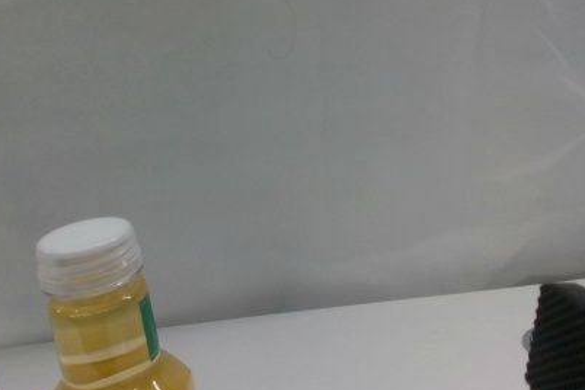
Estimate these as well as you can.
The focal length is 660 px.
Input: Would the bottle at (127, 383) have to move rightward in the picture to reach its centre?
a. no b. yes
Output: b
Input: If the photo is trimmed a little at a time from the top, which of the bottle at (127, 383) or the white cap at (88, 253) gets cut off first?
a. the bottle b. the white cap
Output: b
